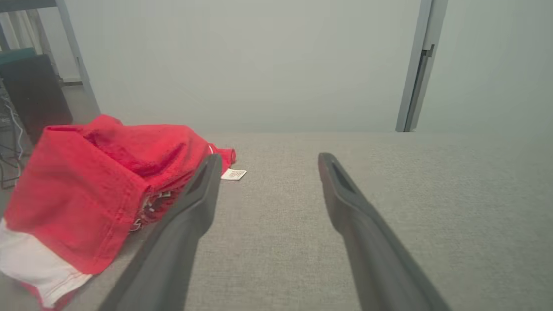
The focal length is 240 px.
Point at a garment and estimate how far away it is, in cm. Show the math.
Position in the image: (108, 172)
Endpoints: (48, 127), (132, 229)
Span in pixels = √((132 - 48)² + (229 - 127)²) = 132 px
Actual span ≈ 12.9 cm
Distance = focal length × actual span / span in pixels = 240 × 12.9 / 132 = 23.5 cm
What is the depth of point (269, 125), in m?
0.765
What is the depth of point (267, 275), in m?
0.214
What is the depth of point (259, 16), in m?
0.630
